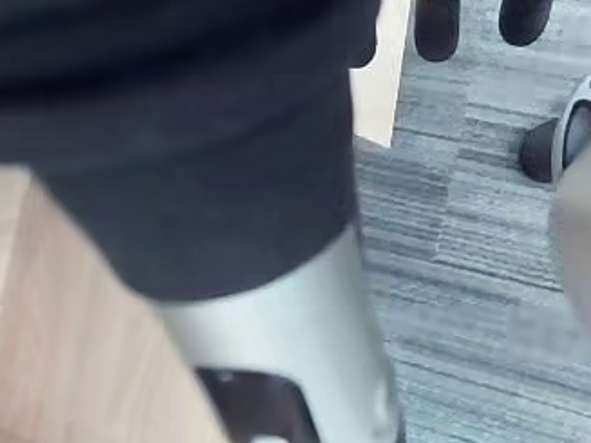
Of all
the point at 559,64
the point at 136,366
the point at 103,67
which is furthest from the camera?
the point at 136,366

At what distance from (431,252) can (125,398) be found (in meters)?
0.378

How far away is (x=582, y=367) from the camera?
55.9 centimetres

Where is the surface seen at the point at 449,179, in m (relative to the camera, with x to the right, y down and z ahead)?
(0.173, -0.047, 0.602)

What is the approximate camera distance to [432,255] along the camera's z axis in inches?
24.08

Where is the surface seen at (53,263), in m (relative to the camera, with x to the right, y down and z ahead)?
(-0.279, 0.046, 0.691)

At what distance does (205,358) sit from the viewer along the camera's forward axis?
6.4 cm

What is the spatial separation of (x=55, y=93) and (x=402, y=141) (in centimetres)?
59.7

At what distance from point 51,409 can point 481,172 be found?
1.847 feet

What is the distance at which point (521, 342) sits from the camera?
58.1 cm

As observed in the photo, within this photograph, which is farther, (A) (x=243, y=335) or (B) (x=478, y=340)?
(B) (x=478, y=340)

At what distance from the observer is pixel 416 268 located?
2.028 feet

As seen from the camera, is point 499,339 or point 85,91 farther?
point 499,339

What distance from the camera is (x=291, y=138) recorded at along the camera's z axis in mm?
51

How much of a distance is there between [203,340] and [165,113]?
1.11 inches

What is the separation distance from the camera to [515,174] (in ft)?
1.892

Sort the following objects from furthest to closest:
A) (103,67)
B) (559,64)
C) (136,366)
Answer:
(136,366)
(559,64)
(103,67)

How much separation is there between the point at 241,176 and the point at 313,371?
2.7cm

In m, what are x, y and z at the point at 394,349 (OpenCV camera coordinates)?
(0.113, 0.146, 0.628)

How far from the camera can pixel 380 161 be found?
62.9cm

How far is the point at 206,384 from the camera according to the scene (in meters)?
0.069

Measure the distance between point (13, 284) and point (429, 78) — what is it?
548 millimetres

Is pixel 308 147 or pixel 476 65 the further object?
pixel 476 65
